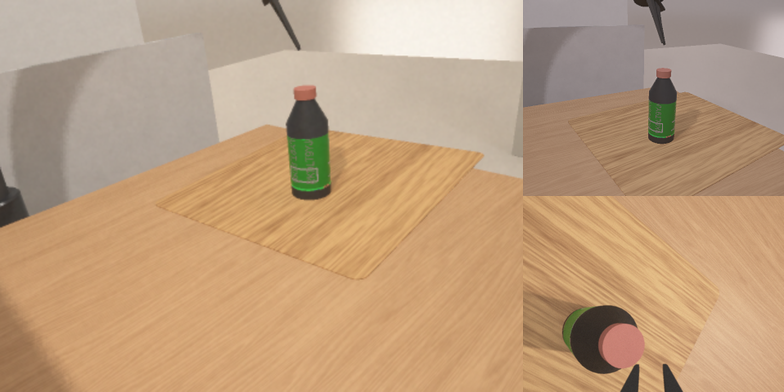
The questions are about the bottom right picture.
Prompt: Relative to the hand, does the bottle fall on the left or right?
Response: Left

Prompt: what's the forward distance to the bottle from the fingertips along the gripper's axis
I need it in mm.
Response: 42 mm

